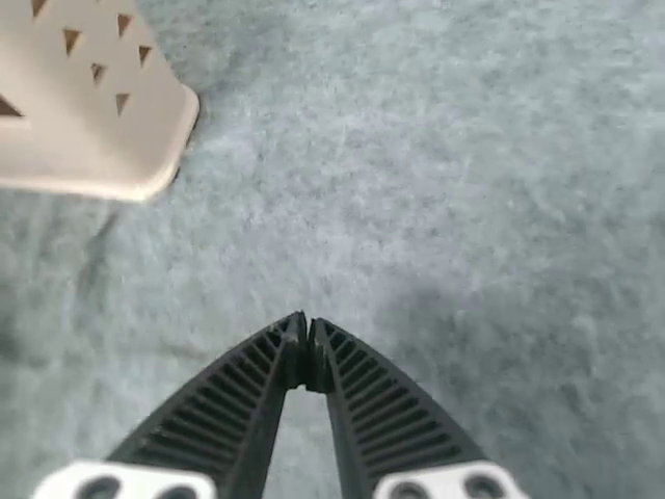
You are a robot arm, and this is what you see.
Operator: Which is closer to the camera if you compare pixel (253, 474) and pixel (217, 221)?
Robot: Pixel (253, 474) is nearer.
Operator: Say the depth of pixel (210, 81). Give it in cm.
Robot: I'd estimate 25.1 centimeters.
Operator: Depth to pixel (631, 425), please. Give it in cm.
Robot: Depth: 16.0 centimeters.
Operator: How far is pixel (512, 416) from me, looking through this camera in cm?
Robot: Its depth is about 16.6 centimeters.
Operator: Compute the depth of pixel (58, 103) in camera coordinates. Give it in cm.
Robot: Maybe 17.0 centimeters.
